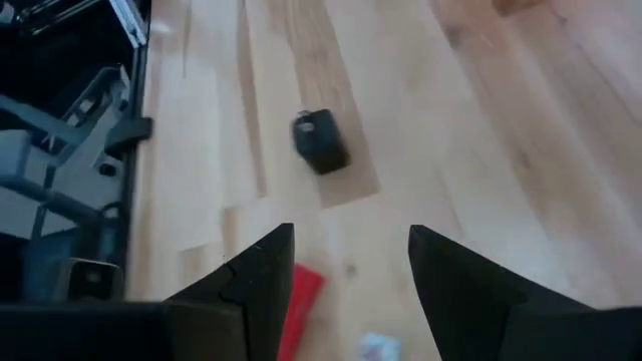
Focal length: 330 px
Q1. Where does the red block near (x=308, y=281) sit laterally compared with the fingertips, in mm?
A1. 20 to the left

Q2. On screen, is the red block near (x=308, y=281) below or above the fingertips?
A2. below

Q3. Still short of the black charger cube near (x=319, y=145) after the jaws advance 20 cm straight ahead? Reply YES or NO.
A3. NO

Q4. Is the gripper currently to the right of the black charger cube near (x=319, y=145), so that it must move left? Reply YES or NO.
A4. YES

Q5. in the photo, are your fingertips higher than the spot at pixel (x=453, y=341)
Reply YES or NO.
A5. YES

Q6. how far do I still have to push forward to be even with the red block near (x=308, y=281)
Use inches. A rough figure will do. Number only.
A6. 3

